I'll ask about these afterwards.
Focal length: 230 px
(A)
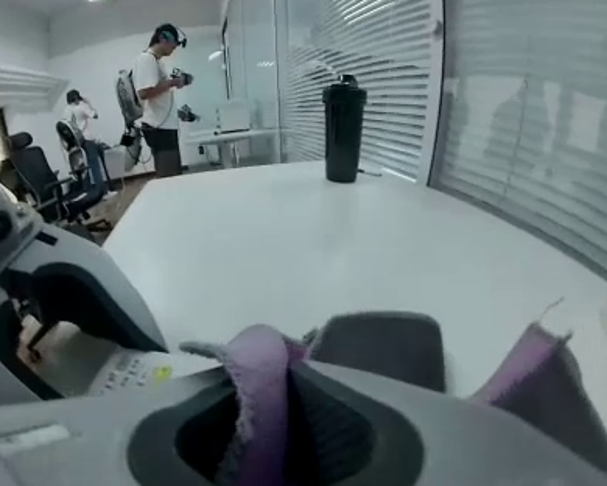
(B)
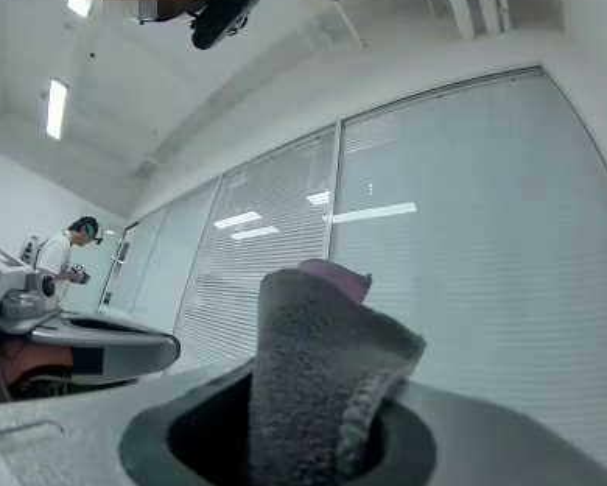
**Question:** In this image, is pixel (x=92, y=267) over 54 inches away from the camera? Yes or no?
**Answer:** Yes

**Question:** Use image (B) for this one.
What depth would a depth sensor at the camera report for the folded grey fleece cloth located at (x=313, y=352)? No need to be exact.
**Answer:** 4 inches

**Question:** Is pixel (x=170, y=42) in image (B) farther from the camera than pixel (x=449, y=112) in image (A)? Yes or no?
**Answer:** Yes

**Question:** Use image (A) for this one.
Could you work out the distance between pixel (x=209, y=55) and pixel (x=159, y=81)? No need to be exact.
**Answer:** 95 inches

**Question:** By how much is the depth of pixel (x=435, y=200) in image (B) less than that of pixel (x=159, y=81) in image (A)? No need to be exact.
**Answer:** 21 inches

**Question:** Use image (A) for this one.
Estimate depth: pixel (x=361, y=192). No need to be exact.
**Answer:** 17 inches

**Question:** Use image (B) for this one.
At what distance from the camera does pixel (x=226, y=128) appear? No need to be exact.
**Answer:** 91 inches

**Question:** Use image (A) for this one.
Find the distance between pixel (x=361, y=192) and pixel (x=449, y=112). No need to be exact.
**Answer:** 10 inches

